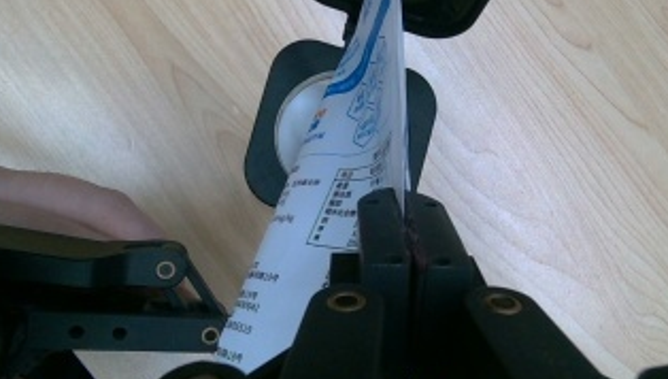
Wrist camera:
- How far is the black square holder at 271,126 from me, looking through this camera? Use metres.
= 0.195
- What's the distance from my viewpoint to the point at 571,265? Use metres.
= 0.285
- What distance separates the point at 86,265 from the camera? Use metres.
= 0.118
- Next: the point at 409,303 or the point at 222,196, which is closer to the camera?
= point at 409,303
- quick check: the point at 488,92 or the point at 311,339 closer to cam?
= point at 311,339
